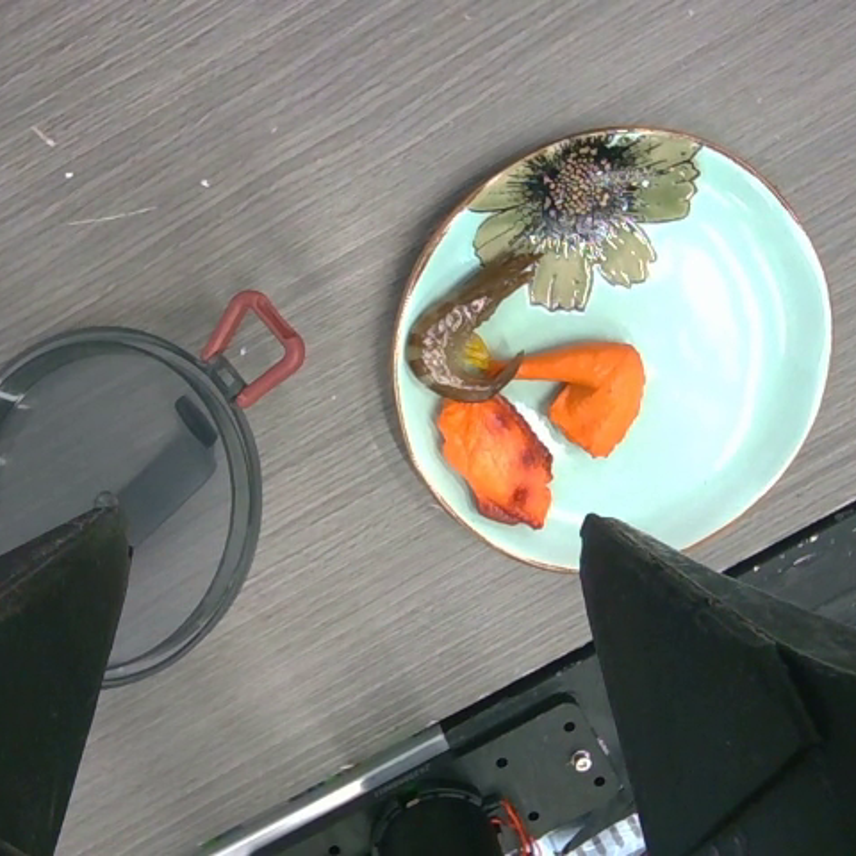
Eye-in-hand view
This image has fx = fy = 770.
Q: To end up at the top lid, should the pale green plate near (724, 320) be nudged left or right?
A: left
Q: would the gripper's fingertips end up beyond the top lid after going 30 centimetres forward? True or false?
A: true
Q: If we drive the gripper forward 31 centimetres, do the fingertips go past the point where they'd be even with the pale green plate near (724, 320)? True or false?
A: true
